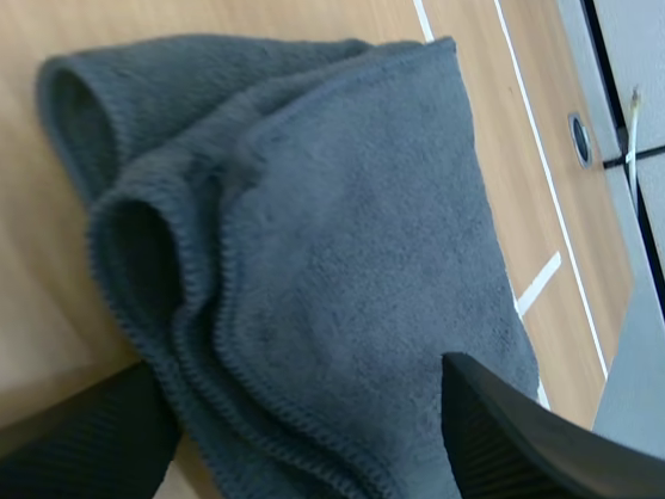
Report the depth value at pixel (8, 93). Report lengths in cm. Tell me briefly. Estimated at 10.5 centimetres.
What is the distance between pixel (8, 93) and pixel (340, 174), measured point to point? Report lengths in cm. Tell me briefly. Roughly 7.9 centimetres in a straight line.
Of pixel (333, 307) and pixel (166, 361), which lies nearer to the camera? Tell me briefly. Pixel (166, 361), I think.
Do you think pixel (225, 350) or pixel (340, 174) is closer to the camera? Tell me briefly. Pixel (225, 350), it seems.
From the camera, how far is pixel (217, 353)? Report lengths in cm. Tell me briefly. About 10.3 centimetres from the camera.
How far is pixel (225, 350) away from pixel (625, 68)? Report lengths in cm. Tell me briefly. About 68.0 centimetres, straight-line.
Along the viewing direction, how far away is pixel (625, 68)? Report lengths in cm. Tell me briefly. Pixel (625, 68) sits about 58.3 centimetres away.
